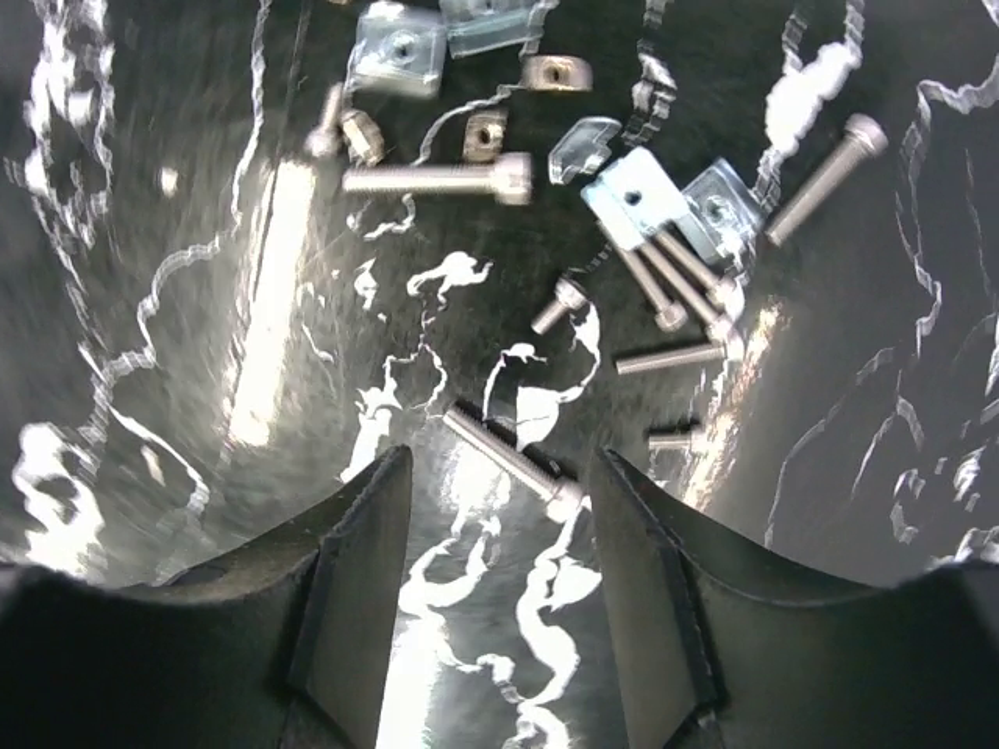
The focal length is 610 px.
* **the long screw located at 550,487 depth from viewpoint:** 19.2cm
* **remaining stroke from the fingertips to the short screw located at 570,297:** 4.3cm
* **the long screw located at 550,487 side-to-side offset from the jaws:** 1.6cm right
* **side shift to align with the short screw located at 570,297:** 2.0cm right
